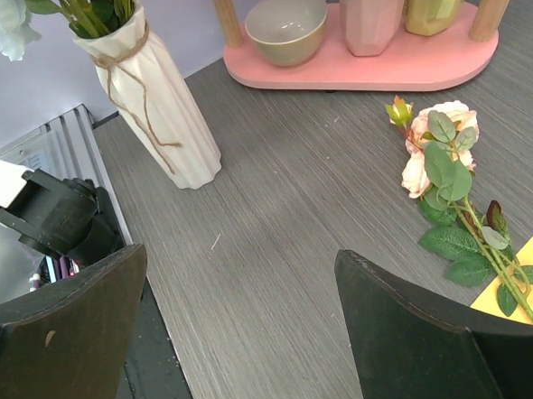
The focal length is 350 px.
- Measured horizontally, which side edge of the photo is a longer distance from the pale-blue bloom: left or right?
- Right.
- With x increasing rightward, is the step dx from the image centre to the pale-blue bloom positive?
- No.
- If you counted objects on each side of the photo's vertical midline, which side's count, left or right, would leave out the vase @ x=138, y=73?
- Right.
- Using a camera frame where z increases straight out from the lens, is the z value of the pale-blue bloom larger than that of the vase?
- No.
